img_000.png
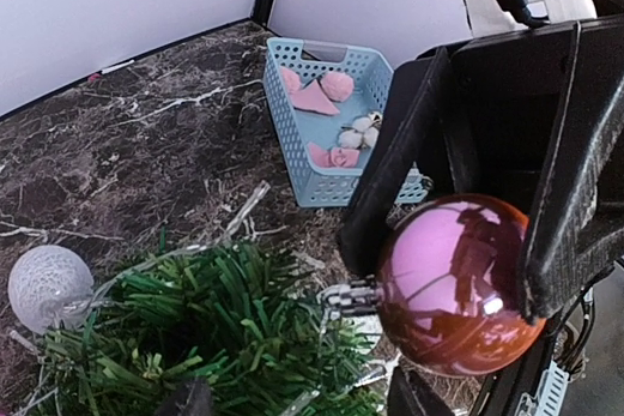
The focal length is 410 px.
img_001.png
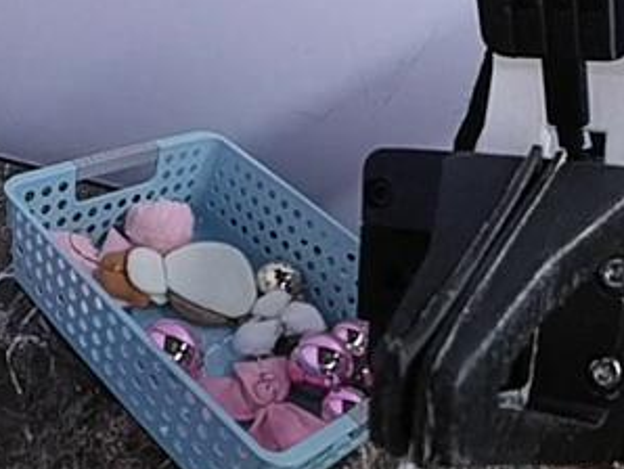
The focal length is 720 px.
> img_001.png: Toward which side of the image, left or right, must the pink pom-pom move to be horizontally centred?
right
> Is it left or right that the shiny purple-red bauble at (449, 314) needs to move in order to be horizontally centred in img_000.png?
left
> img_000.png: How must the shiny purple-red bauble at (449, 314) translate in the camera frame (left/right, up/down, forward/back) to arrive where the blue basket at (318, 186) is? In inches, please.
left by 0.1 in, up by 0.7 in, forward by 16.1 in
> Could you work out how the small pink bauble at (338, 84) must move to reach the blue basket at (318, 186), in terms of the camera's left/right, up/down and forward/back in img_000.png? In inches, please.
left by 1.8 in, down by 6.5 in, back by 7.4 in
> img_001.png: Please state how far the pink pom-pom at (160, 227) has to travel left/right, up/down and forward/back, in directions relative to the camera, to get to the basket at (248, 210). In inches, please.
right by 2.6 in, up by 0.8 in, forward by 1.7 in
